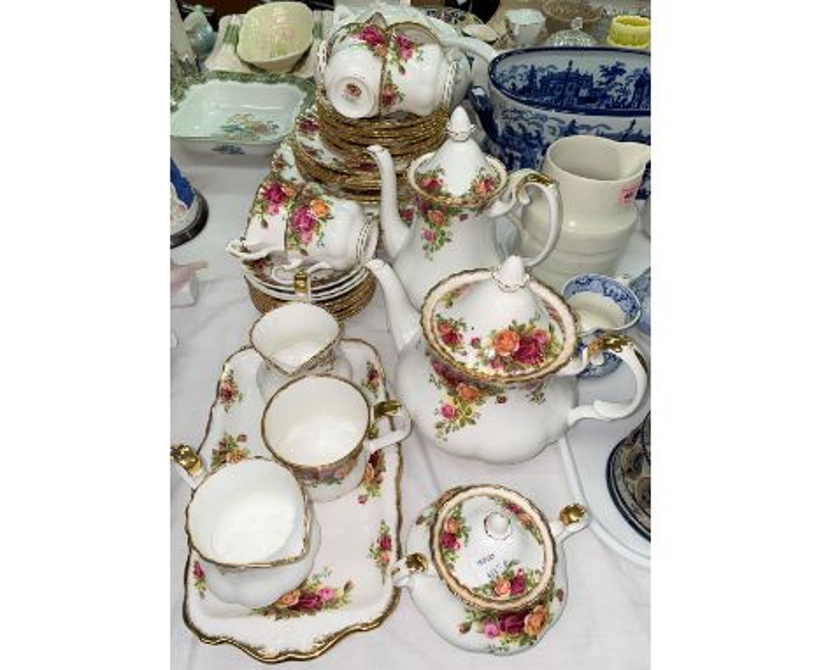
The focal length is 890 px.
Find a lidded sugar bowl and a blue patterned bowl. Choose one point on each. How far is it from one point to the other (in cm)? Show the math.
Lidded sugar bowl: at (488, 567), depth ≈ 69.7 cm
Blue patterned bowl: at (562, 99), depth ≈ 122.1 cm
Gap across the image ≈ 52.6 cm
Depth gap = 122.1 - 69.7 = 52.4 cm
Straight-line distance = √(gap across the image² + depth gap²) = √(52.6² + 52.4²) = 74.2 cm
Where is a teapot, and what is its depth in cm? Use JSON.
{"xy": [497, 362], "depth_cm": 75.1}
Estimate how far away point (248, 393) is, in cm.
93.4
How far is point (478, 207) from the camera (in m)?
0.872
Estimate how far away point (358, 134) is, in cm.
103.0
